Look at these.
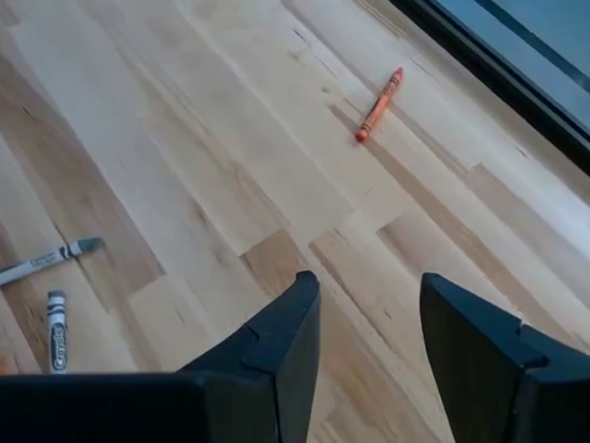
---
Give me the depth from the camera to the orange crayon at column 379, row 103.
0.34 metres
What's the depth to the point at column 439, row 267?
0.28 metres
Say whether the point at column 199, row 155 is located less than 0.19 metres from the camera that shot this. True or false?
false
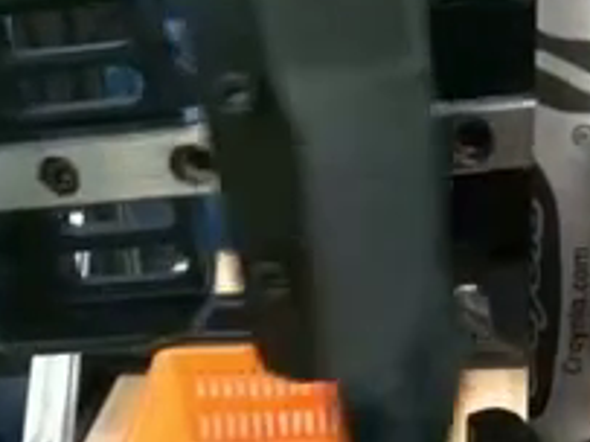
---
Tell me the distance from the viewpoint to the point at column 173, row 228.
0.16 metres
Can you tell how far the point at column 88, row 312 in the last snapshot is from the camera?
0.16 metres
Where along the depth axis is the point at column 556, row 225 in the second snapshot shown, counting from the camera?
0.09 metres
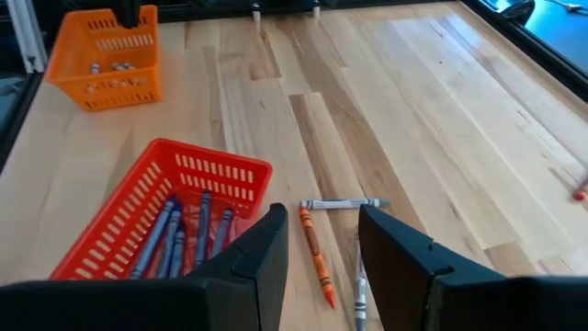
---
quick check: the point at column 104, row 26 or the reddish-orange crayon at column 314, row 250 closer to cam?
the reddish-orange crayon at column 314, row 250
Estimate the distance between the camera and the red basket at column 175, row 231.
0.27 metres
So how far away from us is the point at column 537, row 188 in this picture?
0.32 metres
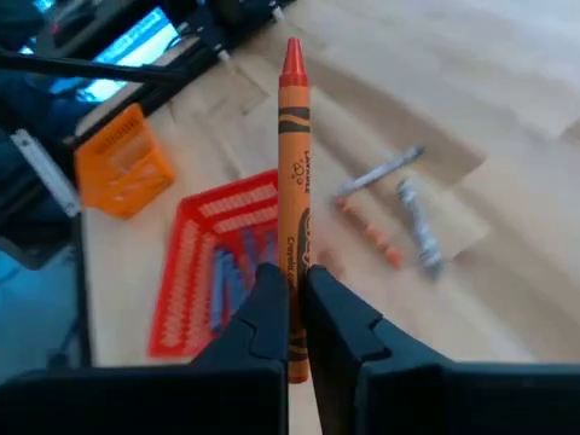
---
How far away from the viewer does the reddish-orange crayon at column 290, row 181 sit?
0.10 metres
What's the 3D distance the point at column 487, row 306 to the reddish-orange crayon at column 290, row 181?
0.22 metres
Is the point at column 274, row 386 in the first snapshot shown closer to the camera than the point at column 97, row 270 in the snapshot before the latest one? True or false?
true
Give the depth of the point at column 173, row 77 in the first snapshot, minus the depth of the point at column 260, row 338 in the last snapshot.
0.29 metres
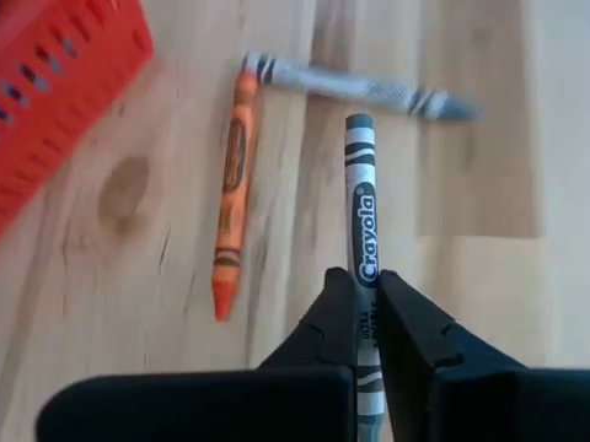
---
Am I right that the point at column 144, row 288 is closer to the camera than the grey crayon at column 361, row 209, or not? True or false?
false
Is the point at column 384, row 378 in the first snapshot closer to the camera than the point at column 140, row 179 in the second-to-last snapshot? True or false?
true
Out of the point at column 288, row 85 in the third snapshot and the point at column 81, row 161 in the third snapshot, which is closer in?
the point at column 81, row 161 in the third snapshot
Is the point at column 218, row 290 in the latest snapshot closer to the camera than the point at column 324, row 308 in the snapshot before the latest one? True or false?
false
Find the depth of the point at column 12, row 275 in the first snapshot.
0.27 metres
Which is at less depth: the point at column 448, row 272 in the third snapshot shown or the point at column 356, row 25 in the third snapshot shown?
the point at column 448, row 272 in the third snapshot shown
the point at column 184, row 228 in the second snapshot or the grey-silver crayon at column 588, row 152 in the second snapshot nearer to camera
the grey-silver crayon at column 588, row 152 in the second snapshot
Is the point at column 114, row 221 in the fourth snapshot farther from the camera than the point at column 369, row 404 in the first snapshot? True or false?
true
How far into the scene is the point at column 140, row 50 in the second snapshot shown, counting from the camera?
0.15 metres
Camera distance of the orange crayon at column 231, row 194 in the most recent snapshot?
0.14 metres
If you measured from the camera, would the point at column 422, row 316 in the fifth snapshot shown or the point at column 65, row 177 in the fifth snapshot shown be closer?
the point at column 422, row 316 in the fifth snapshot shown
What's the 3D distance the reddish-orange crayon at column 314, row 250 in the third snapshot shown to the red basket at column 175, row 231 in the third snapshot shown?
0.13 metres
